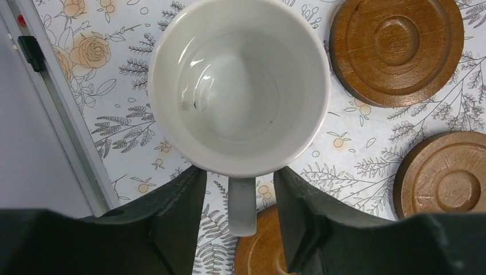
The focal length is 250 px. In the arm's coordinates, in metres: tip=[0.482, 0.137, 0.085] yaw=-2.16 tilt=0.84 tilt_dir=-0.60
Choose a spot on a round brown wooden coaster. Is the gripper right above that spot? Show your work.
Round brown wooden coaster: pixel (397, 39)
Spot straight below the gripper: (240, 171)
Gap right in the image ≈ 0.132 m
Gap up in the image ≈ 0.103 m
Image right, in the arm's axes = (cos(yaw), sin(yaw)) = (cos(-2.16), sin(-2.16)) = (-0.556, -0.831)
Image up, in the arm's axes = (-sin(yaw), cos(yaw)) = (0.831, -0.556)
Move = gap right × image right + gap up × image up = 0.132 × (-0.556, -0.831) + 0.103 × (0.831, -0.556) = (0.012, -0.167) m
Goal = tip + move = (0.482, 0.137) + (0.012, -0.167) = (0.494, -0.030) m
Length of the move = √(0.012² + (-0.167)²) = 0.167 m
Lined up (within 0.02 m)? 0.167 ≥ 0.02, so no
